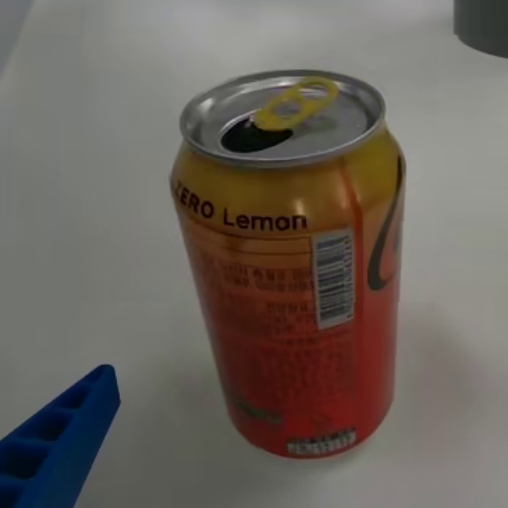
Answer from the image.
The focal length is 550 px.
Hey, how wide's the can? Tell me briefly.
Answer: Around 5.9 centimeters across.
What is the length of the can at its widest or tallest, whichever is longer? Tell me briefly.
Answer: Maybe 12.8 centimeters.
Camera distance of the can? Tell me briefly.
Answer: I'd estimate 12.9 centimeters.
